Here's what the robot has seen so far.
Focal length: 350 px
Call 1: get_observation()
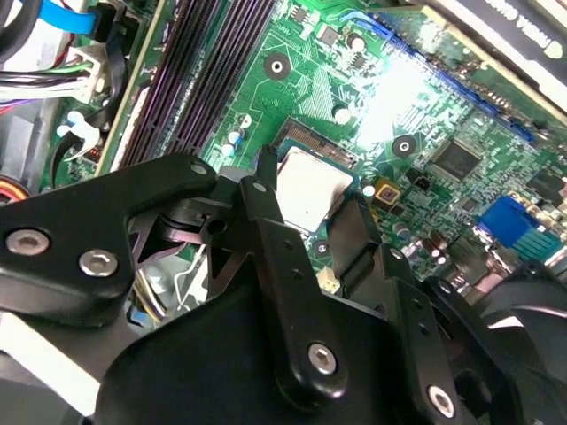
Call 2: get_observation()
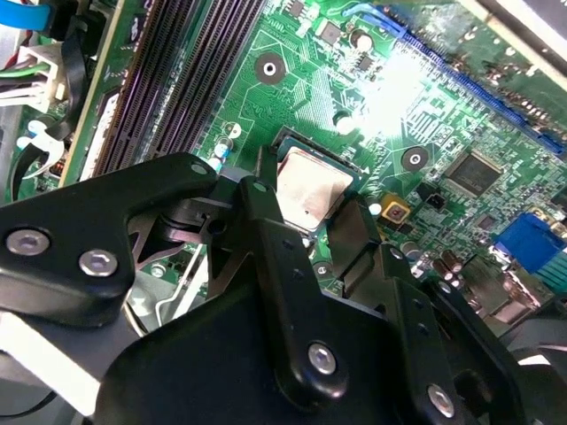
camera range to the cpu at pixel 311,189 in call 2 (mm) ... 155
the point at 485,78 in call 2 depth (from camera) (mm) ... 98
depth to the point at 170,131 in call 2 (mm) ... 147
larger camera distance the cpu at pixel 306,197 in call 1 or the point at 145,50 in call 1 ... cpu at pixel 306,197 in call 1
